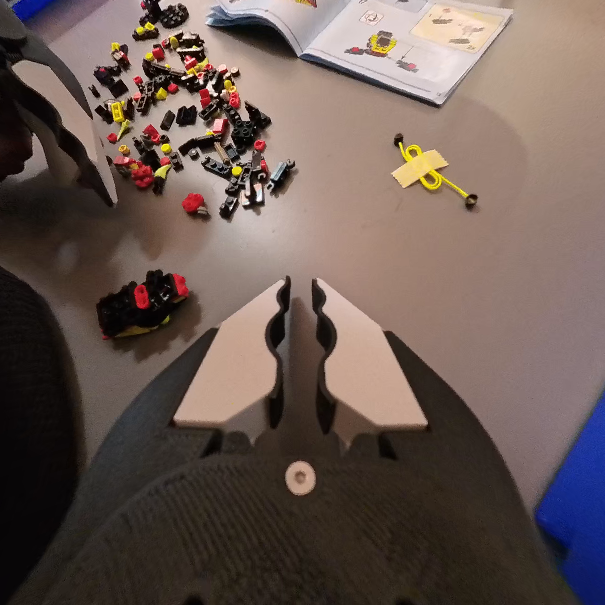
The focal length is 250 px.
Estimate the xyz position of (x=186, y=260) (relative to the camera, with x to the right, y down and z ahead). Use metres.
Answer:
(-0.083, -0.030, 0.183)

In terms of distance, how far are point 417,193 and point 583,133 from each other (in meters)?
0.11

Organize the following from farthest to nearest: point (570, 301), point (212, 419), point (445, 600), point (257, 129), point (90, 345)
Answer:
1. point (257, 129)
2. point (90, 345)
3. point (570, 301)
4. point (212, 419)
5. point (445, 600)

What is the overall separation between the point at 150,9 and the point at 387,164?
1.069ft

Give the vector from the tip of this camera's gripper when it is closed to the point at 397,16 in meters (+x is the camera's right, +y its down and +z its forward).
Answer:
(0.081, -0.230, 0.064)

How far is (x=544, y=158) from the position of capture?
0.16m

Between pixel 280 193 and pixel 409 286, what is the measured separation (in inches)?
4.43

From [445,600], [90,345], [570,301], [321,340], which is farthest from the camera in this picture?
[90,345]

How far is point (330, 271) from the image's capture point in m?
0.16

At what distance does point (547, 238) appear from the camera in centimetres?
14.6

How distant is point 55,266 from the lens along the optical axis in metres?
0.20

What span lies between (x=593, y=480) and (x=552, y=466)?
2.0 cm

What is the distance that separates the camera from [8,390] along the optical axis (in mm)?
145

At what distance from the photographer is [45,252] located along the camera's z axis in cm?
20.7

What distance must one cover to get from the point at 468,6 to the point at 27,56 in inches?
12.79

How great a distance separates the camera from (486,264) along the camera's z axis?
148mm

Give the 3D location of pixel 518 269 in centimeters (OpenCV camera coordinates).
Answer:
(12.3, -1.9, 14.4)

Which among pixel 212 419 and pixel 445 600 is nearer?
pixel 445 600

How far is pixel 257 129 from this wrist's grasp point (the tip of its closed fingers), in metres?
0.14

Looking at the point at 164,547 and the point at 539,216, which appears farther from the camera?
the point at 539,216

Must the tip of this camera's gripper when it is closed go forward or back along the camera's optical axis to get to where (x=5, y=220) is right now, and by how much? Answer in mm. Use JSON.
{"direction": "forward", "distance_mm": 73}

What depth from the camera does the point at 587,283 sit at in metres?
0.14

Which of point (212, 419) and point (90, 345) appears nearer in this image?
point (212, 419)

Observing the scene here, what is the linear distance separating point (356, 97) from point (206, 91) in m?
0.13

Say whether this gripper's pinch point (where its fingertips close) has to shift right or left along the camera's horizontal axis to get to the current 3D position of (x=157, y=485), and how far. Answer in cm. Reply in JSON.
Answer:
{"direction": "left", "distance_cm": 2.8}

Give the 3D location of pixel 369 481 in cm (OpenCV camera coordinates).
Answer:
(1.3, 3.5, 4.9)

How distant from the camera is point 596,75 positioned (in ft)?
0.56
